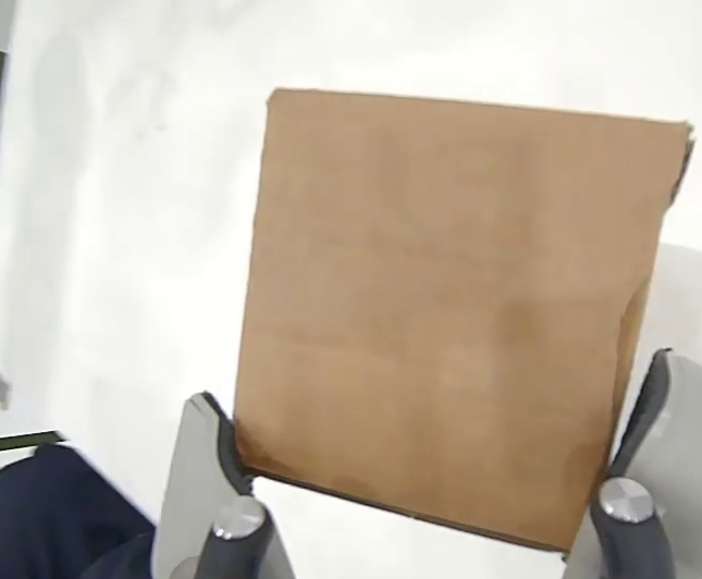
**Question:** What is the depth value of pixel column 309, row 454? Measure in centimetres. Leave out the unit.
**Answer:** 10.7

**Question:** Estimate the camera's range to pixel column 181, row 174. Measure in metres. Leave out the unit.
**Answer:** 0.345

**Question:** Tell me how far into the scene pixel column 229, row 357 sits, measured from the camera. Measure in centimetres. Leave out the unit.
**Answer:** 31.8

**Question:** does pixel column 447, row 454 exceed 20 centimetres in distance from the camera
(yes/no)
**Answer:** no

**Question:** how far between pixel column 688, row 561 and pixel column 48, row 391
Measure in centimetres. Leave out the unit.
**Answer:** 47.3

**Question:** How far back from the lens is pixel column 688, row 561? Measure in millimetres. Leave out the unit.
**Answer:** 69

